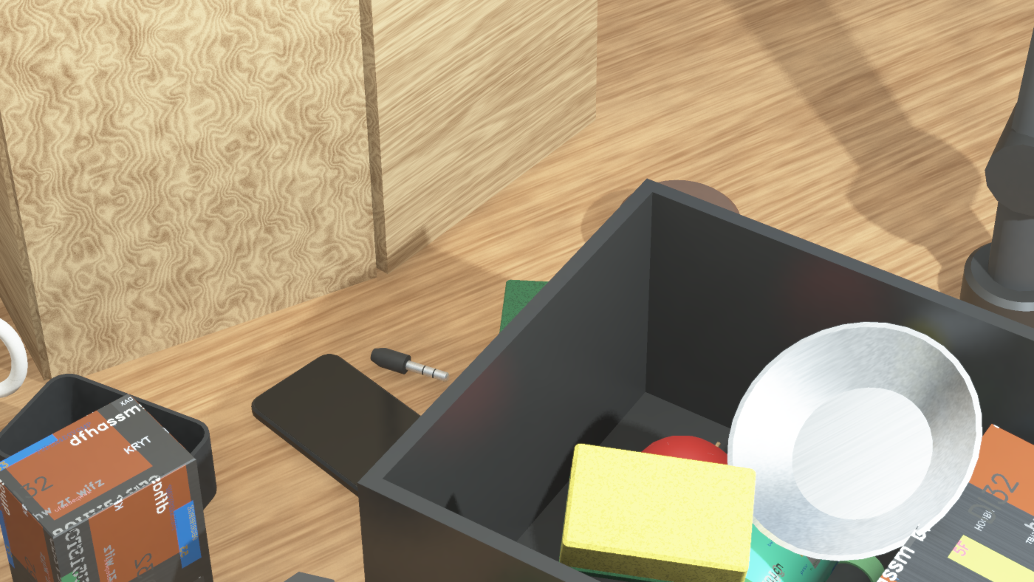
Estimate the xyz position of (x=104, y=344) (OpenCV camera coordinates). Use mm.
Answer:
(-269, 35, 1565)

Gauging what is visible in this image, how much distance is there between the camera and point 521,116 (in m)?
1.687

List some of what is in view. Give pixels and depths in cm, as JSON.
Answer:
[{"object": "sponge", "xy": [656, 518], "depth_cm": 126.3}, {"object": "plate", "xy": [857, 440], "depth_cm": 132.1}]

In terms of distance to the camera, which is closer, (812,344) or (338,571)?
(812,344)

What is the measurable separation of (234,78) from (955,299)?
1.509 ft

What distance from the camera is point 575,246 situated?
1666 mm

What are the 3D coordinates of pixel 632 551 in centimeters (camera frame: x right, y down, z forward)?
(6.0, 13.6, 125.1)

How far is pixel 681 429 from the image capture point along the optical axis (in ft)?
5.011

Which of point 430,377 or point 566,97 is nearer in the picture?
point 430,377

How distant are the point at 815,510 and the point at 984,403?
5.72 inches

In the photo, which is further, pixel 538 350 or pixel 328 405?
pixel 328 405

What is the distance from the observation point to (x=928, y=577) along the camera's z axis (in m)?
1.238

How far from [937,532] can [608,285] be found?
0.273m

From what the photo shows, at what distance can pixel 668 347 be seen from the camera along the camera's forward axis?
1.515 metres

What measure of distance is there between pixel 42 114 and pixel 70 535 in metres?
0.290

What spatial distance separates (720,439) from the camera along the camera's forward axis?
152.0cm

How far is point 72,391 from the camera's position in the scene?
1.510 meters

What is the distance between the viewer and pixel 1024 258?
1555mm
